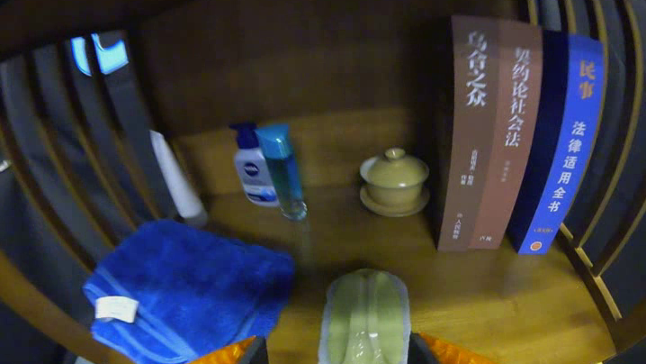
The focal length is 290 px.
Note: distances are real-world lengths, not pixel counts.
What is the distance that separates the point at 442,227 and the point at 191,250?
9.80 inches

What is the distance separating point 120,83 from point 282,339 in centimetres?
41.2

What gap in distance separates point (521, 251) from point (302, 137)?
1.068 feet

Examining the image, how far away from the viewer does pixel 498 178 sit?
228 millimetres

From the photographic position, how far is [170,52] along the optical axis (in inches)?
13.29

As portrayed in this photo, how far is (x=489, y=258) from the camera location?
27.4 cm

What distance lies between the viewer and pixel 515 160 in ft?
0.703

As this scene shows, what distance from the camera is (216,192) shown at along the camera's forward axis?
48.2 centimetres

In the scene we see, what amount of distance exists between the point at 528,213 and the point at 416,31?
0.897 feet

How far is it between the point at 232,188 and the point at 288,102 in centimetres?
19.3

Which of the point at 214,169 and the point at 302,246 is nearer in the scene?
the point at 302,246

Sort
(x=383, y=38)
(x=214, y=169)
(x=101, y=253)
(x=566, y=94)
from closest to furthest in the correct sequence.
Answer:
(x=566, y=94) → (x=101, y=253) → (x=383, y=38) → (x=214, y=169)

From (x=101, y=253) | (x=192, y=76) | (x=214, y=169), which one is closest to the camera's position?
(x=101, y=253)

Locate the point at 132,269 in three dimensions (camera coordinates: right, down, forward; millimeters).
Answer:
(-188, 90, 233)

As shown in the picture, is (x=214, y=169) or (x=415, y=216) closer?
(x=415, y=216)

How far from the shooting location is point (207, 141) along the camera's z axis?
42.0cm

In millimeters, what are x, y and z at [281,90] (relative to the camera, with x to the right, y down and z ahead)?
(-55, -140, 371)

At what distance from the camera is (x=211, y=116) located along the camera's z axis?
39.7cm

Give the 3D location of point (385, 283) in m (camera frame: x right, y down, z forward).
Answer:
(0.050, 0.092, 0.220)

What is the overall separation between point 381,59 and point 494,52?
18.7 centimetres

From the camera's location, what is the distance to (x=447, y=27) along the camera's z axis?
17.9 centimetres

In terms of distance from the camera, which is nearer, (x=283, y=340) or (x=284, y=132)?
(x=283, y=340)

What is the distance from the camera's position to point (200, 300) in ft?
0.692
